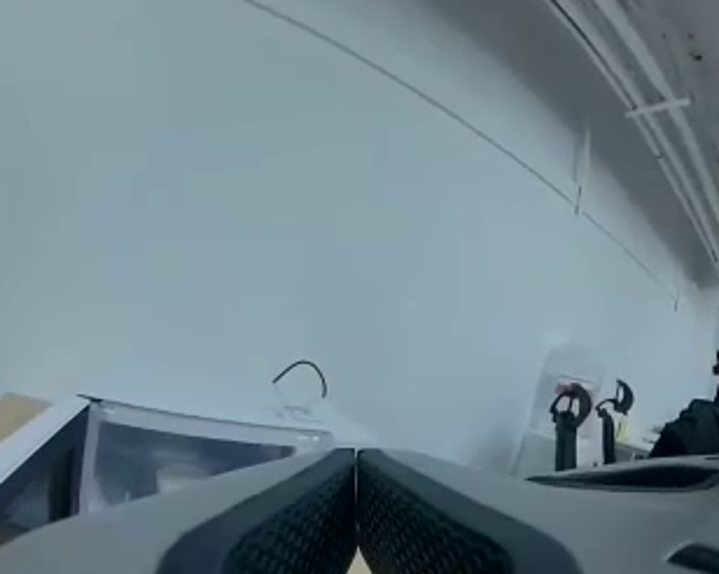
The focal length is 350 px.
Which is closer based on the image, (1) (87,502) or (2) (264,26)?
(1) (87,502)

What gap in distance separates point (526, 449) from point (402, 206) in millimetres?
1396

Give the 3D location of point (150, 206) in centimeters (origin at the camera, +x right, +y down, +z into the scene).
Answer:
(-53.6, -20.6, 80.8)

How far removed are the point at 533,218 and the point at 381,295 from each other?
0.97m

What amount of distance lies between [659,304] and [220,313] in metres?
3.53

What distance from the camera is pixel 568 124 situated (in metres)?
1.79

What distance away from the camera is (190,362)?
2.860 ft

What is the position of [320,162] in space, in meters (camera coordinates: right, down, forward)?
(-0.119, -0.392, 1.059)

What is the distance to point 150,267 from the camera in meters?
0.81

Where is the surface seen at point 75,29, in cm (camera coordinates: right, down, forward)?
(-77.2, -70.8, 66.1)

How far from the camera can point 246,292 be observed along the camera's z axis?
3.106ft

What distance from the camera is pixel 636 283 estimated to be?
2321mm

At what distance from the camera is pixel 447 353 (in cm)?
134.3

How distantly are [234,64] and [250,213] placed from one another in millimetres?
467

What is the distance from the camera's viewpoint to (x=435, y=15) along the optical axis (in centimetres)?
130.7

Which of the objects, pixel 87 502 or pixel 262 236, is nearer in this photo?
pixel 87 502

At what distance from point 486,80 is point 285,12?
3.162ft

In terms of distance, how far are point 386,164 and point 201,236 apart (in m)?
0.67

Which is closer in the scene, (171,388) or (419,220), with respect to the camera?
(171,388)

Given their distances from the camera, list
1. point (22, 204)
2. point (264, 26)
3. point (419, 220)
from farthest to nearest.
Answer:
point (419, 220)
point (264, 26)
point (22, 204)

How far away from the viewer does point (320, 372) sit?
3.507 ft

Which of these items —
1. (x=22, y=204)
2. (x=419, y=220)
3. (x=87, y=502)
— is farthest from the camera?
(x=419, y=220)

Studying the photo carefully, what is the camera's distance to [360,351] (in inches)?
45.02
